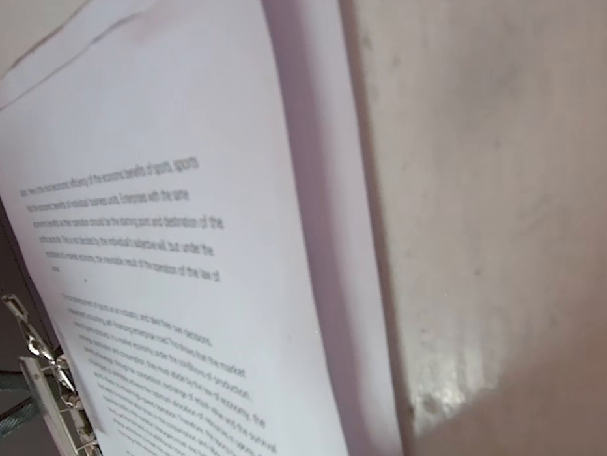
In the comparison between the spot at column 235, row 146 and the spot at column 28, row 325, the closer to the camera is the spot at column 235, row 146.
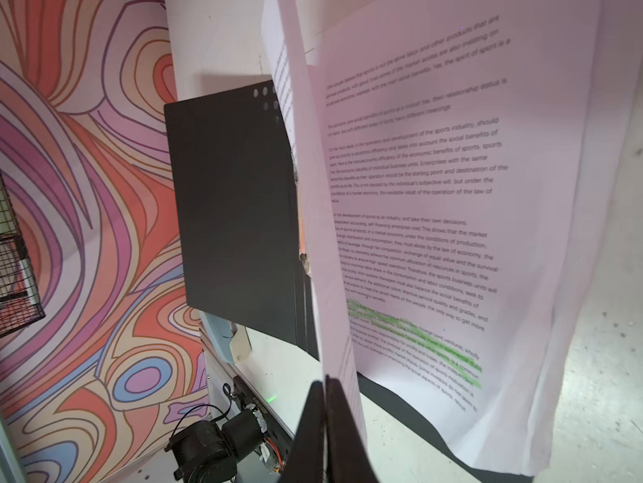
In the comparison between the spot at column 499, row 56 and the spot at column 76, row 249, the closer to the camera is the spot at column 499, row 56.
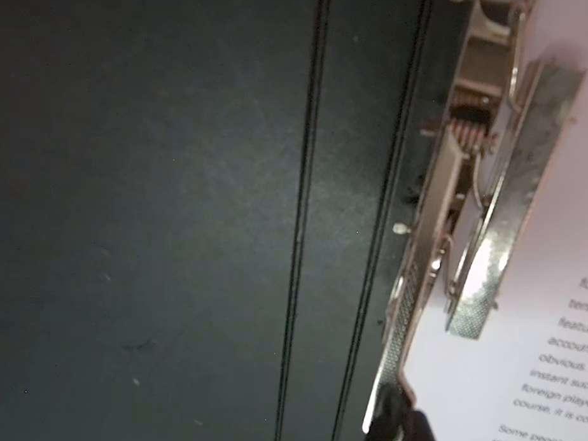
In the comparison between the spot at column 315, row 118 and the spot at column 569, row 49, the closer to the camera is the spot at column 569, row 49.
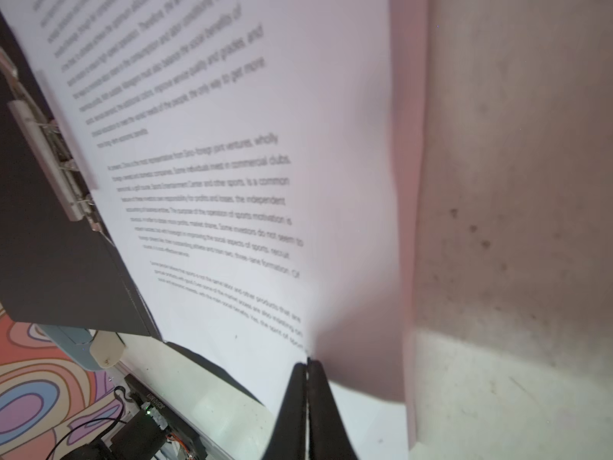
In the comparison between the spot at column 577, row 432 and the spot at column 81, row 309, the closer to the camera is the spot at column 577, row 432.
